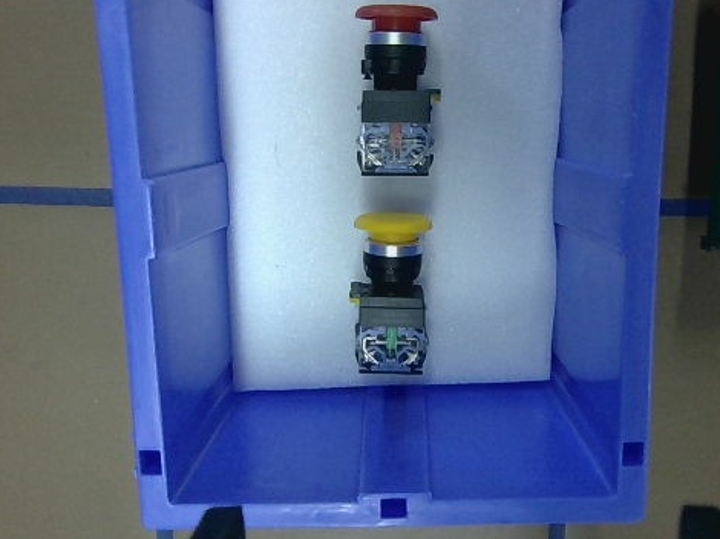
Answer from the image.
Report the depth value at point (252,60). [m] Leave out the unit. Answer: 0.355
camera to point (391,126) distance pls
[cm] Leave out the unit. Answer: 33.2
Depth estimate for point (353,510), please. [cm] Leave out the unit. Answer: 29.8
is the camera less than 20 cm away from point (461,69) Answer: nope
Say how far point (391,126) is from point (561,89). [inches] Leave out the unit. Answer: 3.5
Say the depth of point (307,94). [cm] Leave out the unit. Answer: 35.7
